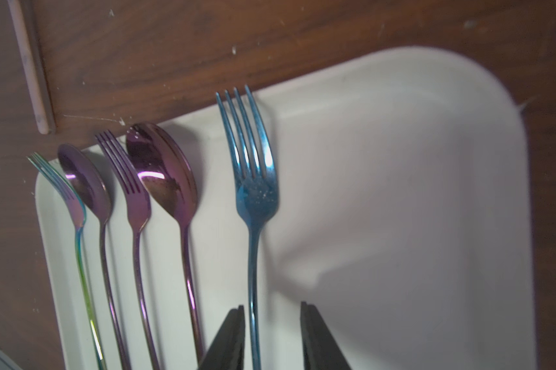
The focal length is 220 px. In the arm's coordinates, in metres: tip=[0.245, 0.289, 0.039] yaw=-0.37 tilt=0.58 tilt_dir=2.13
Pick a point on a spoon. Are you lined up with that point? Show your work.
Spoon: at (159, 160)
Going straight down, the gripper lands at: (264, 319)
Offset right in the image ≈ -0.059 m
Offset up in the image ≈ 0.064 m
Image right, in the arm's axes = (cos(yaw), sin(yaw)) = (cos(-0.37), sin(-0.37)) = (0.932, -0.362)
Image up, in the arm's axes = (-sin(yaw), cos(yaw)) = (0.362, 0.932)
Move = offset right * image right + offset up * image up = -0.059 * (0.932, -0.362) + 0.064 * (0.362, 0.932) = (-0.032, 0.081) m
New position = tip + move = (0.245, 0.289) + (-0.032, 0.081) = (0.213, 0.370) m
Distance to move = sqrt((-0.032)^2 + 0.081^2) = 0.087 m
Lined up (within 0.02 m)? 0.087 >= 0.02, so no
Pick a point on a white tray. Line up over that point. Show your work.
White tray: at (395, 240)
Going straight down, the gripper lands at: (264, 319)
Offset right in the image ≈ 0.048 m
Offset up in the image ≈ 0.035 m
Image right, in the arm's axes = (cos(yaw), sin(yaw)) = (cos(-0.37), sin(-0.37)) = (0.932, -0.362)
Image up, in the arm's axes = (-sin(yaw), cos(yaw)) = (0.362, 0.932)
Move = offset right * image right + offset up * image up = 0.048 * (0.932, -0.362) + 0.035 * (0.362, 0.932) = (0.057, 0.015) m
New position = tip + move = (0.245, 0.289) + (0.057, 0.015) = (0.302, 0.304) m
Distance to move = sqrt(0.057^2 + 0.015^2) = 0.059 m
Lined up before the move (within 0.02 m)? 0.059 >= 0.02, so no
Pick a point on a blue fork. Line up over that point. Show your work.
Blue fork: at (252, 162)
Going straight down, the gripper lands at: (264, 319)
Offset right in the image ≈ -0.014 m
Offset up in the image ≈ 0.063 m
Image right, in the arm's axes = (cos(yaw), sin(yaw)) = (cos(-0.37), sin(-0.37)) = (0.932, -0.362)
Image up, in the arm's axes = (-sin(yaw), cos(yaw)) = (0.362, 0.932)
Move = offset right * image right + offset up * image up = -0.014 * (0.932, -0.362) + 0.063 * (0.362, 0.932) = (0.010, 0.064) m
New position = tip + move = (0.245, 0.289) + (0.010, 0.064) = (0.255, 0.353) m
Distance to move = sqrt(0.010^2 + 0.064^2) = 0.065 m
Lined up before the move (within 0.02 m)? 0.065 >= 0.02, so no
